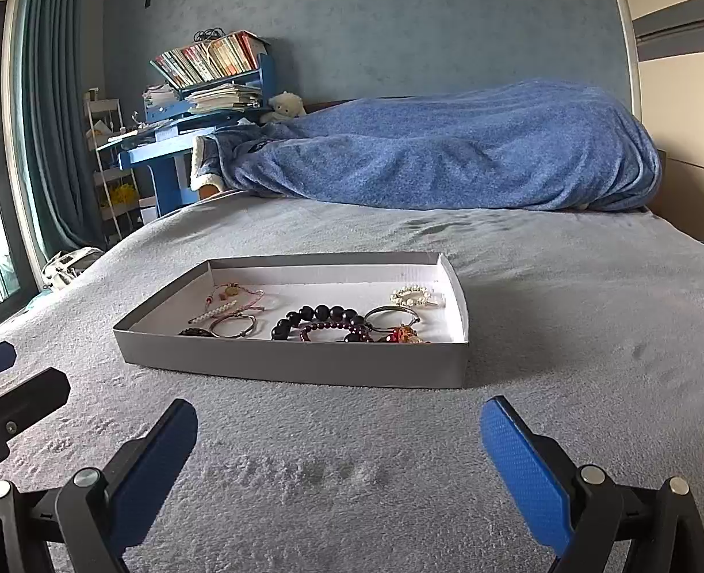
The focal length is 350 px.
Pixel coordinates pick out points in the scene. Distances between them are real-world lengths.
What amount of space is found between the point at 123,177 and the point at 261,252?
1.938 metres

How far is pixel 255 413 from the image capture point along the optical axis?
21.8 cm

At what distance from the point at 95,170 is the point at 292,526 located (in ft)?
7.518

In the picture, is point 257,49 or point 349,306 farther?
point 257,49

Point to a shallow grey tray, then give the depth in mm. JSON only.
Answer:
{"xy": [294, 368], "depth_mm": 238}

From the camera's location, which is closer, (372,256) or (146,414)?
(146,414)

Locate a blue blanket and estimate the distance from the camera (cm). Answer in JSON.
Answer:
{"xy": [455, 152], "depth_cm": 85.2}

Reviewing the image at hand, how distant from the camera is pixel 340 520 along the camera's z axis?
14.3 centimetres

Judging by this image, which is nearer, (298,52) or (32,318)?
(32,318)

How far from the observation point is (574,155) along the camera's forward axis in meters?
0.701

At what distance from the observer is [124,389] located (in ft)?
0.784

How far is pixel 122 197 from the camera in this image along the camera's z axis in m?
1.834

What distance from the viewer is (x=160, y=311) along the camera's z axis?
32.9 cm

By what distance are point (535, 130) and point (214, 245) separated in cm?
84.9

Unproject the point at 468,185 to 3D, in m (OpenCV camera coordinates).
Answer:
(0.293, -0.255, 0.831)

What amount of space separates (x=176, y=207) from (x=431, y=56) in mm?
1587

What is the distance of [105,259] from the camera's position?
0.567m

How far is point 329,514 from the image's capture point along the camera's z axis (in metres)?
0.146

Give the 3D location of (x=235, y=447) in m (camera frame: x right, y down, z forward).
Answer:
(-0.069, 0.096, 0.189)

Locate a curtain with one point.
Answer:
[56, 110]
